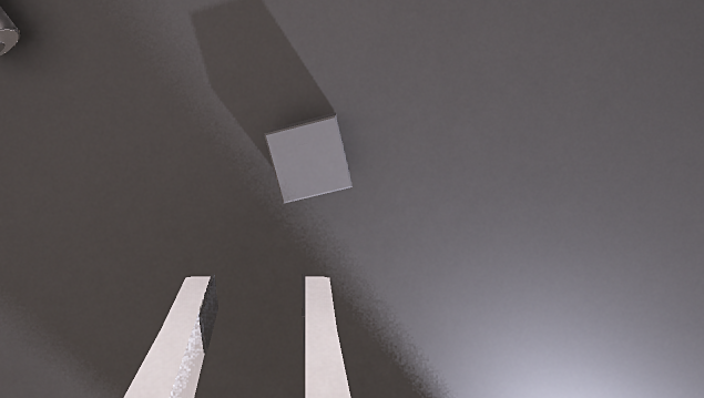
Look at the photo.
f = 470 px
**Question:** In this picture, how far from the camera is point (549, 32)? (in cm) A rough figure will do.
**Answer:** Somewhere near 17 cm.

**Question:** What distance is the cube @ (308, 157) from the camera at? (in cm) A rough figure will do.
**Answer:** It's about 16 cm away.

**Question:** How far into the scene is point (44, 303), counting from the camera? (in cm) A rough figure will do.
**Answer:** 19 cm.

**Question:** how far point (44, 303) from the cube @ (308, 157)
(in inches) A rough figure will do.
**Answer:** Approximately 5 in.

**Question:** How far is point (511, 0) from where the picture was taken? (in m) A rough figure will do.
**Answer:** 0.17 m.

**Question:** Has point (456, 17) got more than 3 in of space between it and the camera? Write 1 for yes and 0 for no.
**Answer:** 1

